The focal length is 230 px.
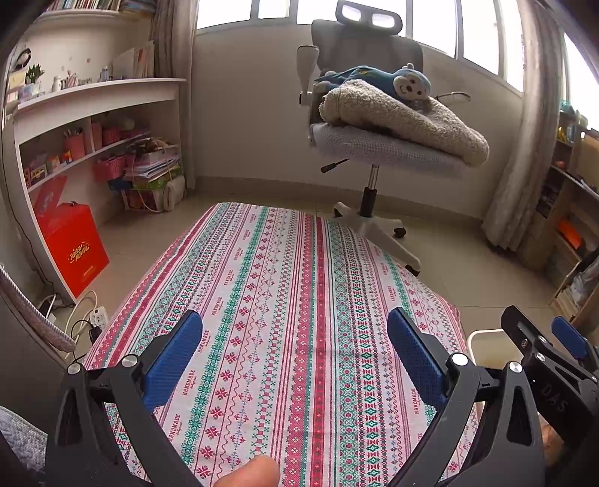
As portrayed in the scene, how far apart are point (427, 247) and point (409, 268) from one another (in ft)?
0.999

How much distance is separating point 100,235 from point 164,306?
3.458 feet

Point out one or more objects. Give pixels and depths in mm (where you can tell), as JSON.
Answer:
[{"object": "patterned tablecloth", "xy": [285, 300], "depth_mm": 390}, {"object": "power strip", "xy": [97, 318]}, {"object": "red box", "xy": [75, 247]}]

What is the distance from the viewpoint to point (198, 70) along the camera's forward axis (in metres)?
0.957

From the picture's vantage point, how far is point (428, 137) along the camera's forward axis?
1.558 feet

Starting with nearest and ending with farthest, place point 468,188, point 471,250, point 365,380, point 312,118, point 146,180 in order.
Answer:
1. point 365,380
2. point 312,118
3. point 146,180
4. point 471,250
5. point 468,188

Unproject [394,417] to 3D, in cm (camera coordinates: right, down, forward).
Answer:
(13.2, 22.4, 22.3)

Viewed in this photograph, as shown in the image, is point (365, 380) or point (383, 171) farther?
point (383, 171)

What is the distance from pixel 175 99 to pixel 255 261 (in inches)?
46.94

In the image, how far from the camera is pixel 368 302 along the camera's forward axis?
0.399 meters

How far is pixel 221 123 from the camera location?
1156 mm

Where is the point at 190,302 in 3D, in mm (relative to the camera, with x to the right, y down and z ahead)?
(-181, 93, 365)

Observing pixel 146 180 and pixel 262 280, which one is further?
pixel 146 180

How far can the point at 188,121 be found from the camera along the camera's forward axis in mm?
1094

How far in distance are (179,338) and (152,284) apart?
1.247 ft

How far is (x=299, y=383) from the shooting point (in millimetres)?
271

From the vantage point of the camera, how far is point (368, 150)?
485mm

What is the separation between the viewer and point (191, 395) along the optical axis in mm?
234
